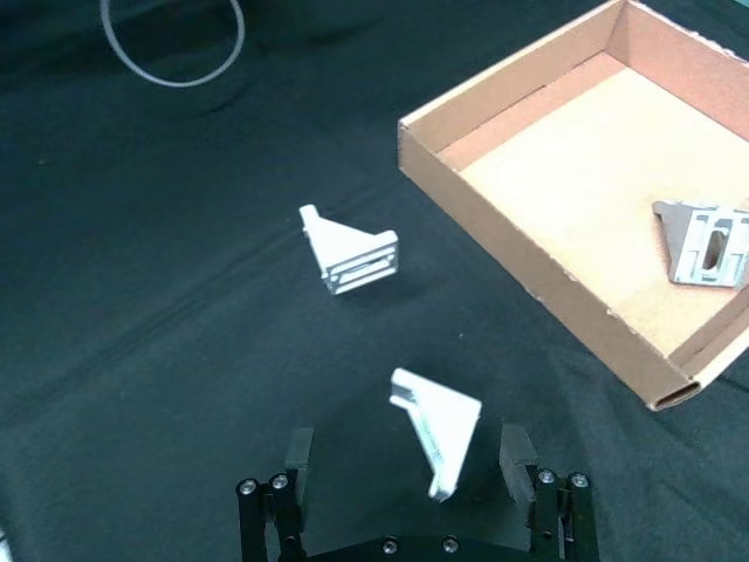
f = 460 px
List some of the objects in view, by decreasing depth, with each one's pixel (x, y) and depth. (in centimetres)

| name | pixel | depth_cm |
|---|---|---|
| cardboard box | [556, 156] | 30.0 |
| silver metal bracket | [706, 245] | 24.3 |
| silver metal bracket | [348, 258] | 22.9 |
| silver metal bracket | [444, 419] | 18.9 |

